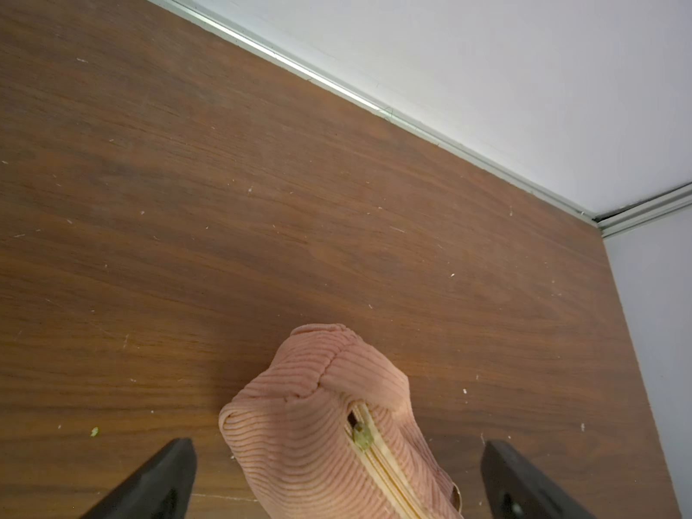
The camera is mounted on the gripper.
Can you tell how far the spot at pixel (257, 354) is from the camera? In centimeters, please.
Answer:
23.3 cm
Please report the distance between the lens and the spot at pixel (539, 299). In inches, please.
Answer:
17.8 in
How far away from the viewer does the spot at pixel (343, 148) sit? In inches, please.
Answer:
14.6 in
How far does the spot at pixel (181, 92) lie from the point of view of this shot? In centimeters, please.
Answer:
29.1 cm
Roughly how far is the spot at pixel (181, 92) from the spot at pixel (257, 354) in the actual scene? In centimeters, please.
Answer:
25.0 cm
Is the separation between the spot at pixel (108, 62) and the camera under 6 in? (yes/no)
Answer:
no
